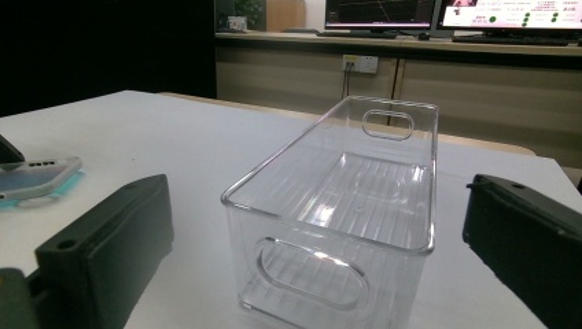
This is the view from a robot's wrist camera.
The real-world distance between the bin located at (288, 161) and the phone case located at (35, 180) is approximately 10 inches.
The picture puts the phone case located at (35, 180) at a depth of 12 inches.
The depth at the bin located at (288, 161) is 9 inches.
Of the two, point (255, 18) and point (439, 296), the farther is point (255, 18).
